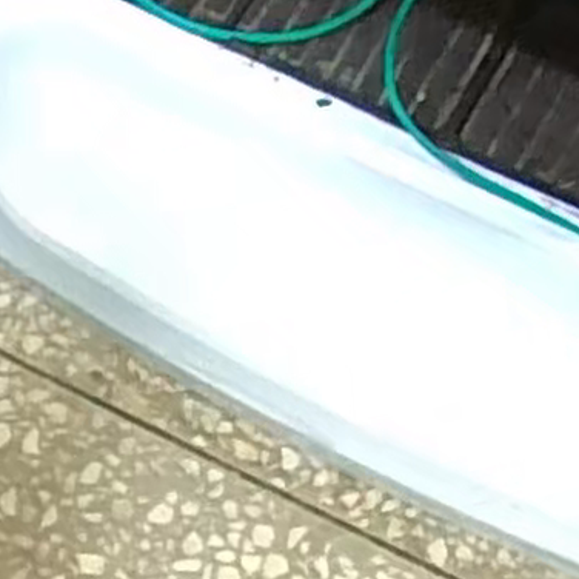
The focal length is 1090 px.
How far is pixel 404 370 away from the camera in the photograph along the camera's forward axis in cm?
45.4

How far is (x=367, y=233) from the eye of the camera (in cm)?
43.9

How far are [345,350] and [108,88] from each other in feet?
0.462

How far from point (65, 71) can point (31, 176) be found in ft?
0.167

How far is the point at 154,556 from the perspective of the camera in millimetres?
494

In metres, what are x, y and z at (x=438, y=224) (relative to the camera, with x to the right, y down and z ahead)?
(0.058, -0.025, 0.428)

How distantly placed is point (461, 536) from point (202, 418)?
0.134 meters

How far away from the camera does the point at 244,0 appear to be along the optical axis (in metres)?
0.523

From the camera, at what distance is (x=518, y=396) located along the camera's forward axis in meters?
0.440

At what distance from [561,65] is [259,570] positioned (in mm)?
262

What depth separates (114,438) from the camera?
517 mm

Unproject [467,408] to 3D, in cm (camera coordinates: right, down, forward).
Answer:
(7.4, 5.0, 45.0)

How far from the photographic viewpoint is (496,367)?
442 mm

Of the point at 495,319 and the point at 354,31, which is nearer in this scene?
the point at 495,319

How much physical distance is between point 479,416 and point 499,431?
0.035 feet

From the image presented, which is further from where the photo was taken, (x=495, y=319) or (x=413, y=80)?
(x=413, y=80)

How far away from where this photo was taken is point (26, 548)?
1.638ft

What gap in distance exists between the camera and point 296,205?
44.5 centimetres

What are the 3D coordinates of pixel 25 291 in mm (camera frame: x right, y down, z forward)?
(-129, 2, 545)

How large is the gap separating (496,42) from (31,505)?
11.81 inches

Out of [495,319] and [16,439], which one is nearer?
[495,319]
